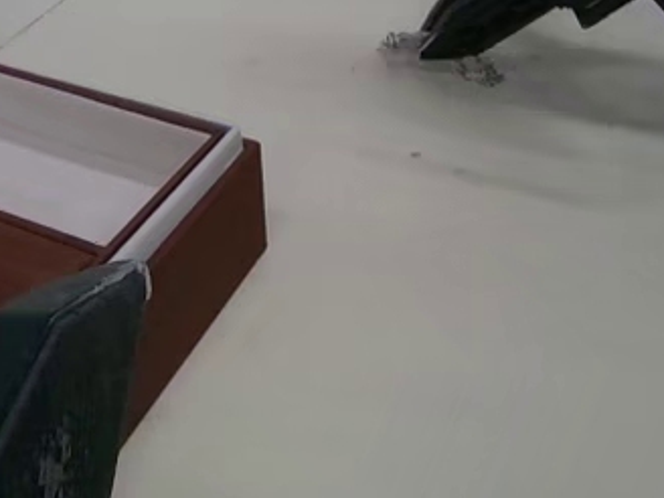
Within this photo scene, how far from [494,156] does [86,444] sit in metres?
0.282

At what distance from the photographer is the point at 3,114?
0.972 feet

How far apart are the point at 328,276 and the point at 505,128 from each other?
118 millimetres

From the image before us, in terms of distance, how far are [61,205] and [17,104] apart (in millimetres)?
49

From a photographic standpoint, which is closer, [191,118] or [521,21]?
[191,118]

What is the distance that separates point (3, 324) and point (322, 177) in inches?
10.31

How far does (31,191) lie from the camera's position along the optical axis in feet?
0.915

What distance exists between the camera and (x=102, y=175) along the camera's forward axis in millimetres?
281

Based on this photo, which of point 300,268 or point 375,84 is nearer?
point 300,268

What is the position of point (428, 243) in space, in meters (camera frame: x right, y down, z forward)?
(0.036, -0.002, 0.304)

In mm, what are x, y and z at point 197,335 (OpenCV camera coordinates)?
(-44, 28, 267)

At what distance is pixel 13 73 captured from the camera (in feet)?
0.950

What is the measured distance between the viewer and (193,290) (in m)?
0.255

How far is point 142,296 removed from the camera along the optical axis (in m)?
0.101

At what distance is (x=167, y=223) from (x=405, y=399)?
9.2 cm

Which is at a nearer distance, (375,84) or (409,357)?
(409,357)

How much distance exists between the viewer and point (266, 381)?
26.1cm

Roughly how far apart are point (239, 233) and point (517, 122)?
0.151 metres

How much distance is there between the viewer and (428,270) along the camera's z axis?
29.5 cm

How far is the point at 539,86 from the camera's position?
14.89 inches

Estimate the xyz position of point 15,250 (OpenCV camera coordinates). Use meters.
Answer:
(-0.087, 0.000, 0.221)
